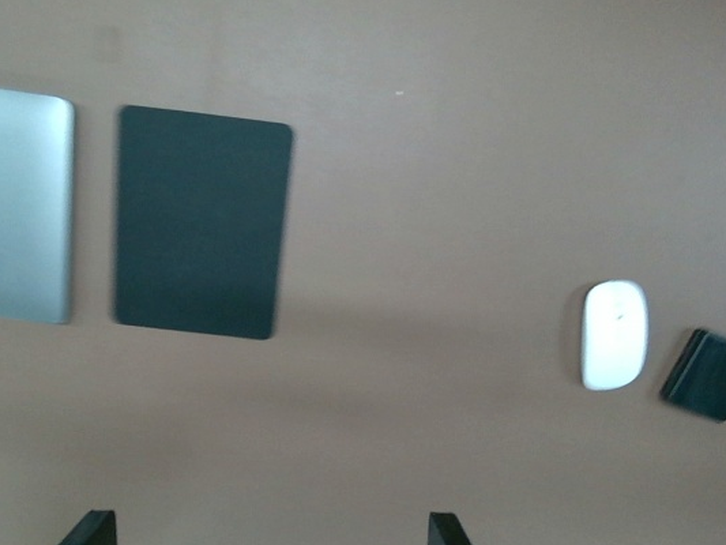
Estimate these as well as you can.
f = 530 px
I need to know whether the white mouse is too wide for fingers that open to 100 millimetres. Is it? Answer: No.
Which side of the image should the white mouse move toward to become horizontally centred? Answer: left
